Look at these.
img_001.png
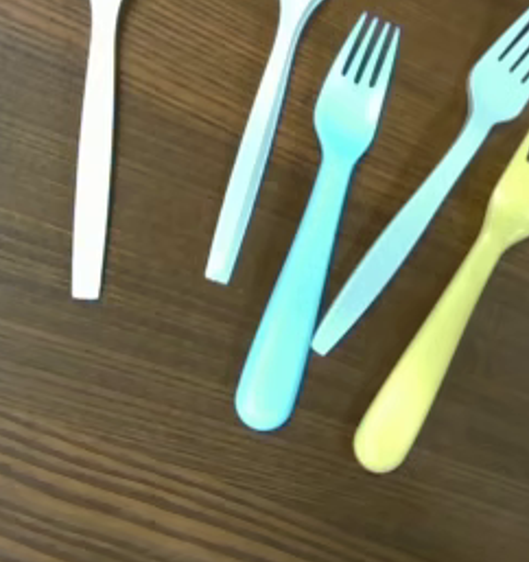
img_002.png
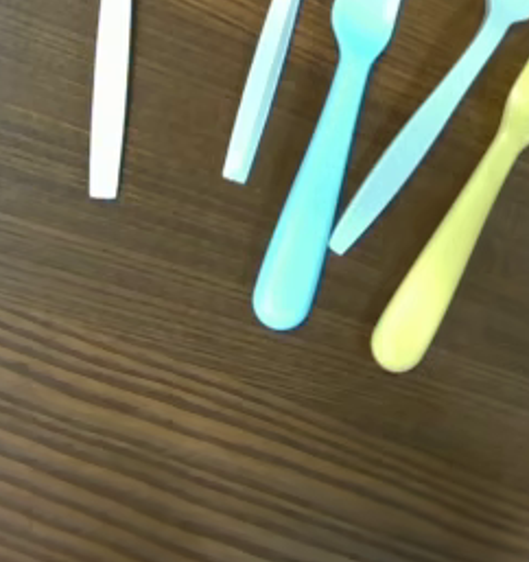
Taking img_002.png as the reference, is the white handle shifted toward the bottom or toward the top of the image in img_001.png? Toward the bottom
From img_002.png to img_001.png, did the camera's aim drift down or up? Up
